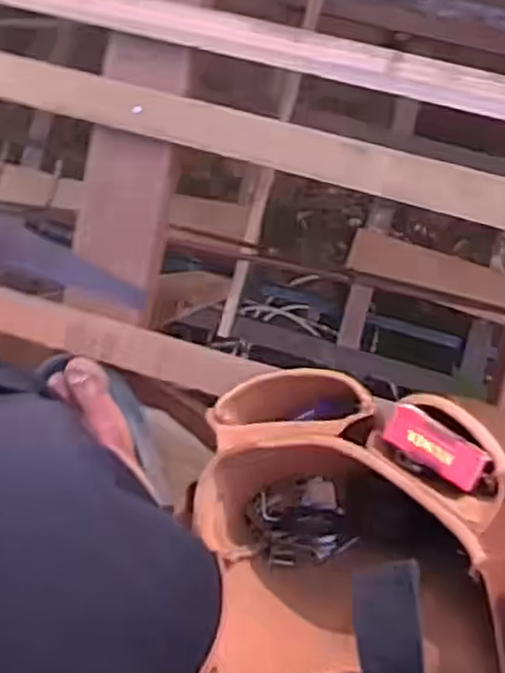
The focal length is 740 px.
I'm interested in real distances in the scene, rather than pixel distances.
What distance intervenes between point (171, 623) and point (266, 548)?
0.191m

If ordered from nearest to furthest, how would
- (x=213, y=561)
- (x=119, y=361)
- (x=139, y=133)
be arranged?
(x=213, y=561) → (x=139, y=133) → (x=119, y=361)

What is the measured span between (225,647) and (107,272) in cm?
29.7

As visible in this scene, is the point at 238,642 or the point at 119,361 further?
the point at 119,361

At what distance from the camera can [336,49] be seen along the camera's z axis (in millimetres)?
520

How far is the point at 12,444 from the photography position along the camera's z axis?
0.304 metres

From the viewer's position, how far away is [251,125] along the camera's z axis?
562 millimetres

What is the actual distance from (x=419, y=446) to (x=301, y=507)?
0.507 feet

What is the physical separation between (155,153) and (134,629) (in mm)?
348

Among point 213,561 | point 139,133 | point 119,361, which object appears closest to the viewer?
point 213,561

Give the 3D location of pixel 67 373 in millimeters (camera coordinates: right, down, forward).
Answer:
(-155, 27, 637)

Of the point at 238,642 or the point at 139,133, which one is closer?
the point at 238,642

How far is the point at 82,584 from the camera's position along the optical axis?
346 mm

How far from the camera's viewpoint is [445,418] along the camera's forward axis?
480 millimetres

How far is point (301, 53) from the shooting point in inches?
20.72

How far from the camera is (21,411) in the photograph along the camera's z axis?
0.315m

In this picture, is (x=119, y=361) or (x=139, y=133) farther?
(x=119, y=361)

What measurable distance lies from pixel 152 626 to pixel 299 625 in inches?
6.32

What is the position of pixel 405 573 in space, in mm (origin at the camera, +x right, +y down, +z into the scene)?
(68, 101, 357)

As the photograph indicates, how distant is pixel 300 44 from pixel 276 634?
1.316 ft

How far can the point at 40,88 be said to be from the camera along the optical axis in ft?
1.869

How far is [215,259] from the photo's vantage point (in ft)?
8.705

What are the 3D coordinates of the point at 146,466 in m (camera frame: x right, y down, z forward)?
(-0.091, 0.105, 0.666)
